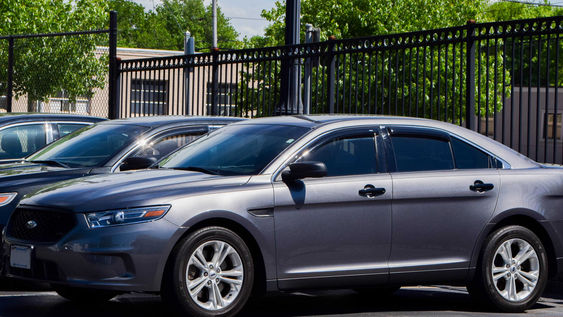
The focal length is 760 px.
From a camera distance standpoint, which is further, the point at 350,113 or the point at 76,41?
the point at 76,41

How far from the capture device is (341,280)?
5.69 m

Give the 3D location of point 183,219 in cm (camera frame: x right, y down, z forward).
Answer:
(-66, 41, 514)

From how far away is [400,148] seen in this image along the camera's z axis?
240 inches

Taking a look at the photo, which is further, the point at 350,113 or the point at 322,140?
the point at 350,113

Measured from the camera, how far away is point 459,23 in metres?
31.5

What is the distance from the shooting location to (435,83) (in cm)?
2344

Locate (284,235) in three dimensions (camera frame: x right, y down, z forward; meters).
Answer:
(0.02, 0.55, 5.48)

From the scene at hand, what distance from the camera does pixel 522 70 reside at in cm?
769

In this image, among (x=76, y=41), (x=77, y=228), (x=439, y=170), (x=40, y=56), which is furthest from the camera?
(x=76, y=41)

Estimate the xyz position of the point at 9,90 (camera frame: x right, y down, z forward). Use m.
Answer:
(-5.34, -1.33, 15.07)

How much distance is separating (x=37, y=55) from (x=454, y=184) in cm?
1450

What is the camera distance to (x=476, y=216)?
609 centimetres

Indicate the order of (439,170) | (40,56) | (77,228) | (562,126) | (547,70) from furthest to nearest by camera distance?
(40,56), (562,126), (547,70), (439,170), (77,228)

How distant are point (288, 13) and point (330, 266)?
5295mm

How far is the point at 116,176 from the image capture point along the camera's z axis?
5.85 metres

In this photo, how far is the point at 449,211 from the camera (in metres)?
6.01

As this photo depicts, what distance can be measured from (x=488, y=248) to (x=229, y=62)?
6289mm

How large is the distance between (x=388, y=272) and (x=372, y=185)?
0.69 metres

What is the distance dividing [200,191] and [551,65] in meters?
56.9

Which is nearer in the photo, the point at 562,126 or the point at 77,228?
the point at 77,228

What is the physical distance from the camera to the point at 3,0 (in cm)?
2936

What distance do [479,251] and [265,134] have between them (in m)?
1.99
